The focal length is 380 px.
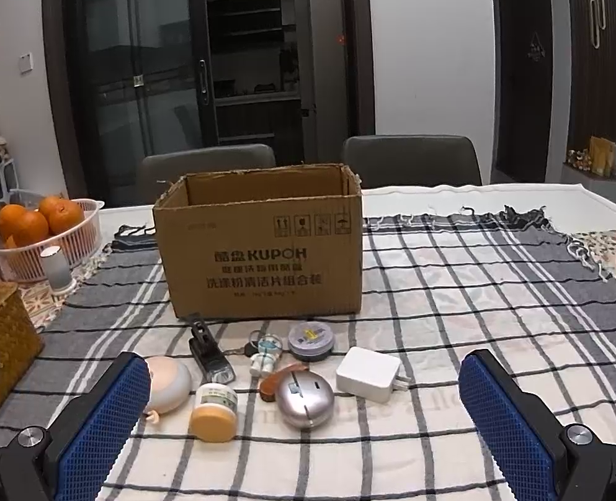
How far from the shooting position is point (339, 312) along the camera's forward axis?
45.6cm

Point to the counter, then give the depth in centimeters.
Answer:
[577,315], 40.8 centimeters

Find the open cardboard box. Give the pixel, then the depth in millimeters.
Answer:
(263, 246), 412 millimeters

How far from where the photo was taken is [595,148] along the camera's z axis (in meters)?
2.113

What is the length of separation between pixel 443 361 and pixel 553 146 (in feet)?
9.928

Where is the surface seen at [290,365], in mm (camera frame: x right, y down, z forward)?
(-19, 121, 390)

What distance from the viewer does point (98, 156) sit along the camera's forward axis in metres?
1.753

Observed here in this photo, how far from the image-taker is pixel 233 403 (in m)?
0.312

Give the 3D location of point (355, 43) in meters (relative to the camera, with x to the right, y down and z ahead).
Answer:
(0.207, -0.896, 1.478)

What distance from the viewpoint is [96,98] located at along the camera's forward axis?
161.0cm

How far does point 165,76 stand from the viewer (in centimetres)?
158.8

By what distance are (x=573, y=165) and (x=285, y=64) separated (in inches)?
110.51

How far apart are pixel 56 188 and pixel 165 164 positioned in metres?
1.250

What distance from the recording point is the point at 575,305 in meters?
0.427

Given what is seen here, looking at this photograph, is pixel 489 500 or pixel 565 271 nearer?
pixel 489 500

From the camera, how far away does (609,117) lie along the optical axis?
86.69 inches

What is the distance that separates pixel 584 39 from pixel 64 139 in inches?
135.73

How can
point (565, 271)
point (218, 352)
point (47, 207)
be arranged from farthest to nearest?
point (47, 207), point (565, 271), point (218, 352)

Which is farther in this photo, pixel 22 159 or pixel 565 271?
pixel 22 159
